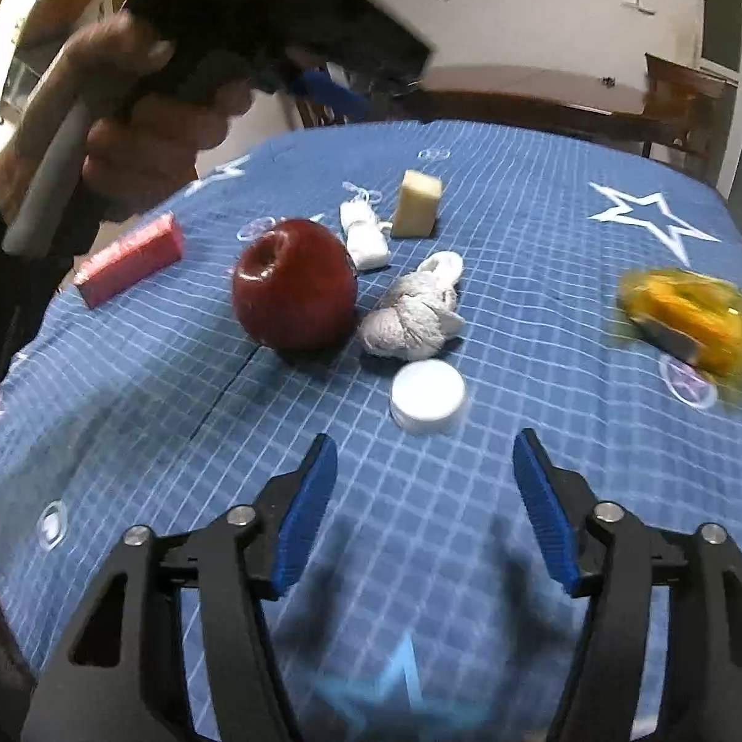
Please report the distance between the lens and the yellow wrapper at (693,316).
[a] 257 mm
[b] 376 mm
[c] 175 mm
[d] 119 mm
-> [c]
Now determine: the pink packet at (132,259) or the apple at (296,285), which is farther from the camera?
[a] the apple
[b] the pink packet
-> [b]
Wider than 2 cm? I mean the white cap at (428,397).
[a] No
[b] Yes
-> [b]
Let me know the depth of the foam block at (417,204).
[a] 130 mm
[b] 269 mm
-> [b]
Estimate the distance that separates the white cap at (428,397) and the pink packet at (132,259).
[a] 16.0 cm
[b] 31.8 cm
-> [b]
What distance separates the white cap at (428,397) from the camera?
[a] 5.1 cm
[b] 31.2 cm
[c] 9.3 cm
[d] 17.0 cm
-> [d]
